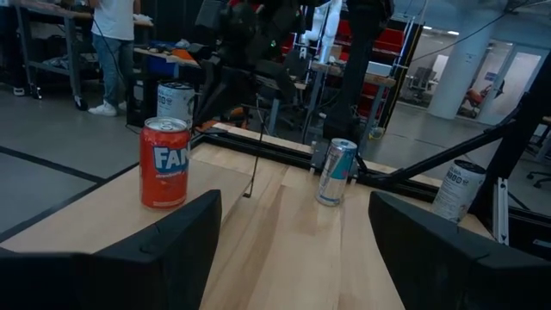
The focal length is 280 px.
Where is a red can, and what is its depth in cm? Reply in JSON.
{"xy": [165, 136], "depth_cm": 35.7}
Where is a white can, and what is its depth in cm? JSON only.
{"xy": [466, 176], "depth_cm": 49.1}
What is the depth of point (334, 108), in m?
0.67
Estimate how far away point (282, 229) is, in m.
0.49
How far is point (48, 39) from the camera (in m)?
3.18
